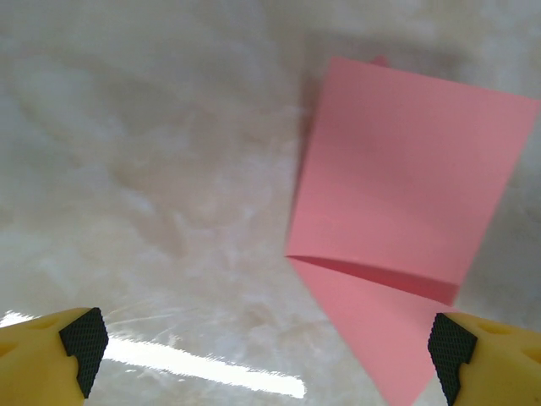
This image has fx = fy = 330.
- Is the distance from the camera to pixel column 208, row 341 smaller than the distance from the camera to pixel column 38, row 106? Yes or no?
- No.
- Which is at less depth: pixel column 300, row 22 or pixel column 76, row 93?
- Pixel column 76, row 93, I think.
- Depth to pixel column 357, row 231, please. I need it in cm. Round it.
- Approximately 17 cm.
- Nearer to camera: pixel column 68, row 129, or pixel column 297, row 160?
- Should be pixel column 68, row 129.
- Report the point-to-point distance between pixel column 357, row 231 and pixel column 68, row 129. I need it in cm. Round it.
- About 14 cm apart.
